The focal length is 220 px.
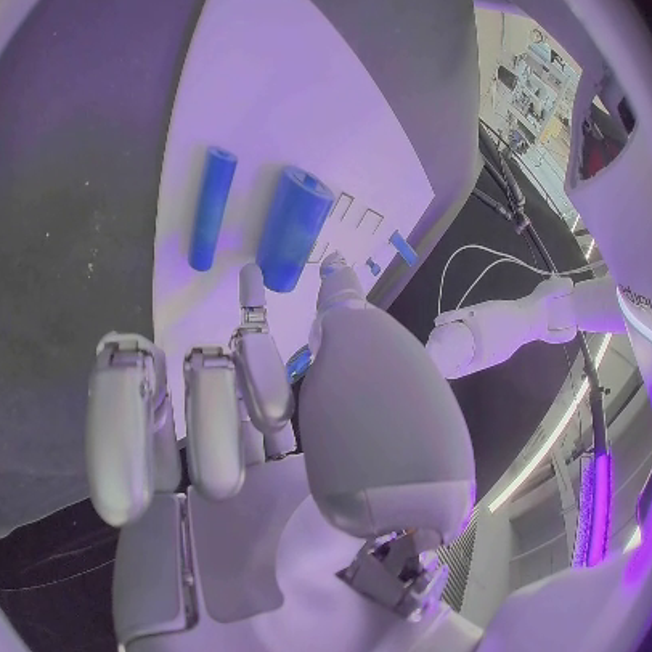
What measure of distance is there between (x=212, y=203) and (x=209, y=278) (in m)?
0.054

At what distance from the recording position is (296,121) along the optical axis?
0.315 feet

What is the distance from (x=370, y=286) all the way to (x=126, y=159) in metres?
0.370

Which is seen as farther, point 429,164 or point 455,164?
point 455,164

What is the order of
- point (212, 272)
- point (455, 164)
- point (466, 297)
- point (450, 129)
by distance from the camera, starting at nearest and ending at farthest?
point (212, 272), point (450, 129), point (455, 164), point (466, 297)

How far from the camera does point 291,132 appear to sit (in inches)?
3.90

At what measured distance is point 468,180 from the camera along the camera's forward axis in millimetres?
451

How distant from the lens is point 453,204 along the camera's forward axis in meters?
0.496

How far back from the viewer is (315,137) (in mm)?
111

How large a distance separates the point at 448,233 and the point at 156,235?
81.8cm

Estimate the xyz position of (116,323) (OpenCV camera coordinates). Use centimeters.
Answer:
(-12.6, -0.2, 9.2)

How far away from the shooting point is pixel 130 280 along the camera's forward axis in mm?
86

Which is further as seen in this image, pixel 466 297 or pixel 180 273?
pixel 466 297

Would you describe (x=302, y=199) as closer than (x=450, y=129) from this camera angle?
Yes

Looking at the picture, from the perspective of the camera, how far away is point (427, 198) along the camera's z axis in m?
0.315

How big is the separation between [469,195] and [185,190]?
2.704 ft

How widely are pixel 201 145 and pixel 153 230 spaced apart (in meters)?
0.043

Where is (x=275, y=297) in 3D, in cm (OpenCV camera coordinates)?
(-4.8, -2.1, 20.0)

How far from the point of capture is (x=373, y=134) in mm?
141

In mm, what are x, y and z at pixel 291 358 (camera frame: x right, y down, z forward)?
(-58, 45, 360)

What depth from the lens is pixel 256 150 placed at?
0.092 m

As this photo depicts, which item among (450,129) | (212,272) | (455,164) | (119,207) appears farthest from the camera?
(455,164)

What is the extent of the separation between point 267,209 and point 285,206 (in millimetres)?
25
